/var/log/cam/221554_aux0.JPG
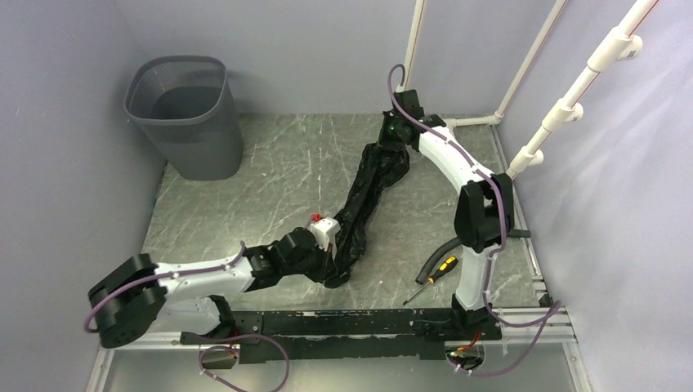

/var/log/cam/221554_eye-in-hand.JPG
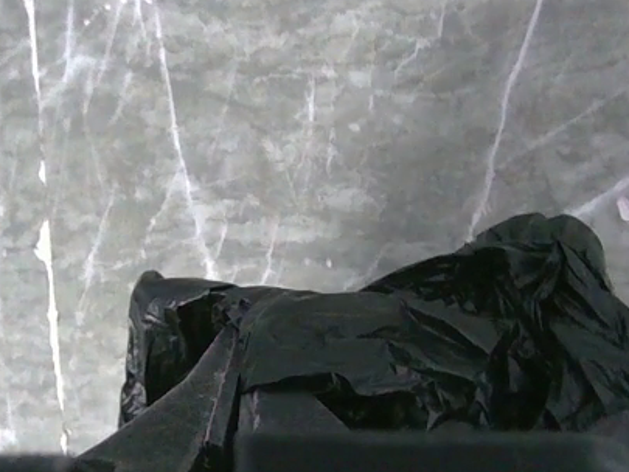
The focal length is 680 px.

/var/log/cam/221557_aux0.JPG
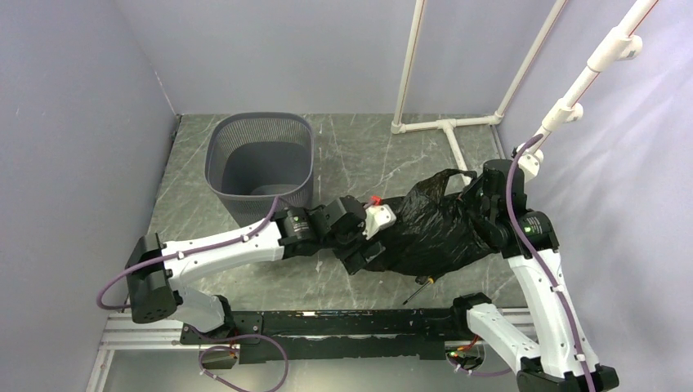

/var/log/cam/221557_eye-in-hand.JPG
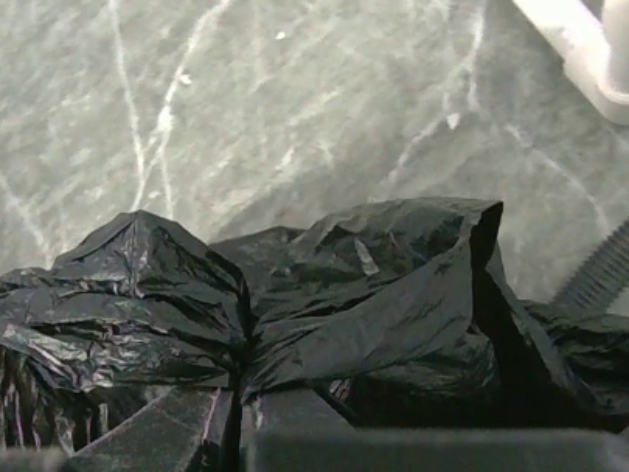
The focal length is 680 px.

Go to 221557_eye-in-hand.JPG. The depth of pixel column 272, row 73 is 0.46 m.
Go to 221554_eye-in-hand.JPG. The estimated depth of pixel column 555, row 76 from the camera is 0.25 m.
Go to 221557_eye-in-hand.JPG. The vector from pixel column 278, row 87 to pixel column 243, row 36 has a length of 0.05 m.
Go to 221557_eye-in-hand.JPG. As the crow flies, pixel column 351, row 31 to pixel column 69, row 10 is 0.24 m.
